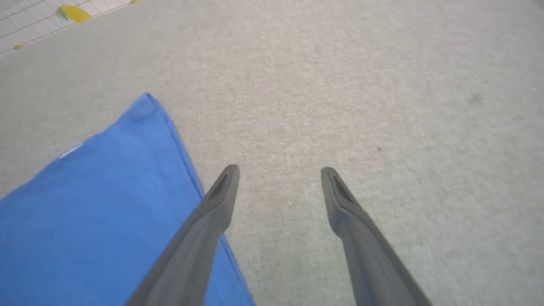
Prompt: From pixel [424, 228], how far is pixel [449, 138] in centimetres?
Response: 6.5

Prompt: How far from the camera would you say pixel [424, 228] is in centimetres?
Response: 12.3

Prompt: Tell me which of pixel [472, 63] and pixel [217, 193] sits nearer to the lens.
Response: pixel [217, 193]

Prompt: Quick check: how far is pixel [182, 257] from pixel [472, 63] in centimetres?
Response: 23.4

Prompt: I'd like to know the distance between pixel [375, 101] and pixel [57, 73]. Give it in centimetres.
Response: 35.2

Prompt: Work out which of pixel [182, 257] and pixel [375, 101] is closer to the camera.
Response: pixel [182, 257]

